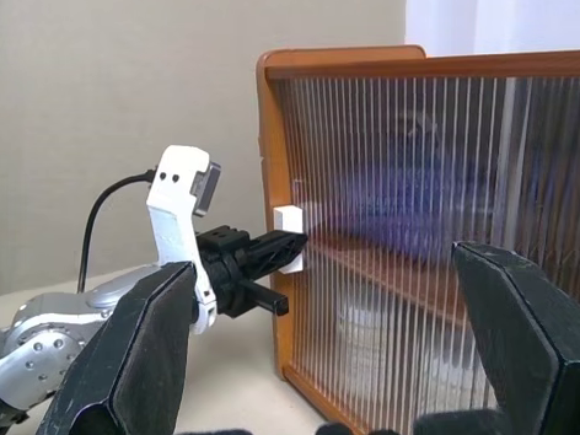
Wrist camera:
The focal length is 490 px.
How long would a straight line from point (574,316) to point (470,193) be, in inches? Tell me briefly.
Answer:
Going straight from point (574,316) to point (470,193) covers 7.6 in.
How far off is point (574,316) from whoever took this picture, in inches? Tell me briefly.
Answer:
The distance between the lens and point (574,316) is 3.0 in.
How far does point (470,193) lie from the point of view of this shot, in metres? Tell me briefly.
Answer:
Looking through the camera, point (470,193) is about 0.259 m away.
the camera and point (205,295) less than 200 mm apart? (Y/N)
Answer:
N
